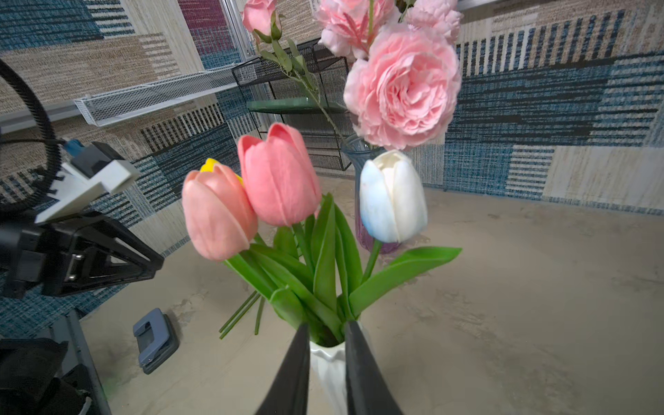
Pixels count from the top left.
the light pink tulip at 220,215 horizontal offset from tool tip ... Left: 4.9 cm.
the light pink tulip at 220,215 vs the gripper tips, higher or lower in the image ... Higher.
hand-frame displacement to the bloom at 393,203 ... Right: 2.9 cm, then up: 4.0 cm, then forward: 3.5 cm.
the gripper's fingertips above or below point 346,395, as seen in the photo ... Above.
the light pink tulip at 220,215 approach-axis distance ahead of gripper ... 2.8 cm.
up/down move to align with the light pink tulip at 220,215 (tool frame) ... Up: 3.8 cm.
